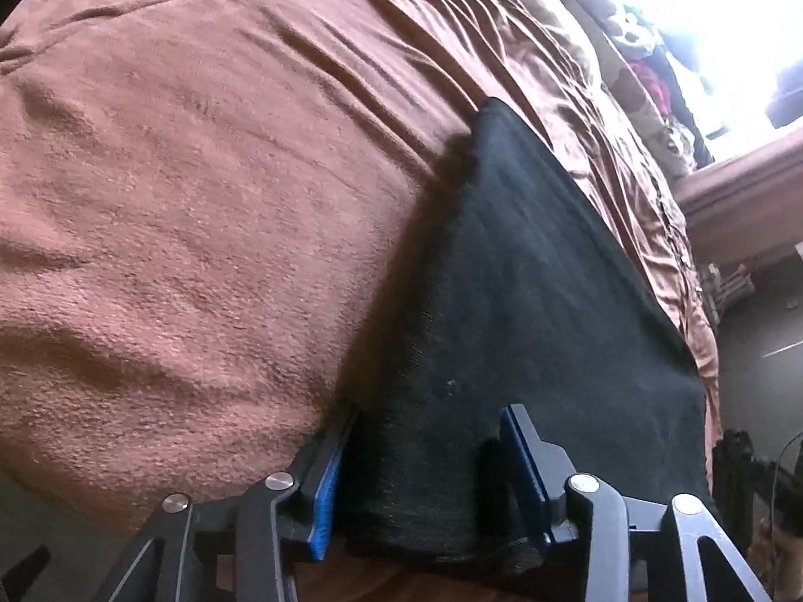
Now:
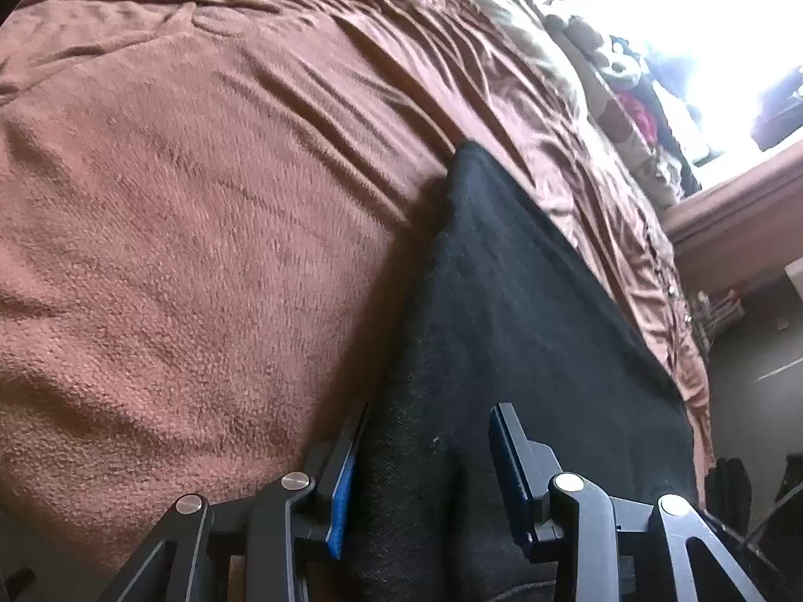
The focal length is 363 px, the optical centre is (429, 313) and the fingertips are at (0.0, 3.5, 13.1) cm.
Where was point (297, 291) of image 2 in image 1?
[332, 238]
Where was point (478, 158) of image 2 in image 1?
[503, 116]
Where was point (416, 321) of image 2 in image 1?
[439, 269]
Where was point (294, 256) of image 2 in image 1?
[328, 204]
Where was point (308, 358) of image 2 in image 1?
[345, 304]
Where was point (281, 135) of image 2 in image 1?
[307, 89]
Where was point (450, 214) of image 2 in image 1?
[474, 169]
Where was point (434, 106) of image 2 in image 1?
[454, 66]
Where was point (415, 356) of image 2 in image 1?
[436, 302]
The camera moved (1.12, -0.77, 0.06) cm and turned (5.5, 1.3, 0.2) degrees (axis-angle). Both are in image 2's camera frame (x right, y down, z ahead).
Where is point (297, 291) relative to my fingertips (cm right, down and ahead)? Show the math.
In image 1: (332, 238)
Lens distortion: too large to triangulate
Depth ~ 13.9 cm
Right of the camera ~ -5.3 cm
Down from the camera ~ -0.9 cm
Offset = (right, down, depth) - fingertips = (-5.3, -0.9, 13.9) - (0.0, 3.5, 13.1) = (-5.3, -4.4, 0.8) cm
Between the fingers? no
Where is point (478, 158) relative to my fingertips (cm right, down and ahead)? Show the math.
In image 1: (503, 116)
Lens distortion: too large to triangulate
Depth ~ 23.3 cm
Right of the camera ~ 3.4 cm
Down from the camera ~ -10.7 cm
Offset = (right, down, depth) - fingertips = (3.4, -10.7, 23.3) - (0.0, 3.5, 13.1) = (3.4, -14.2, 10.2) cm
Between the fingers? no
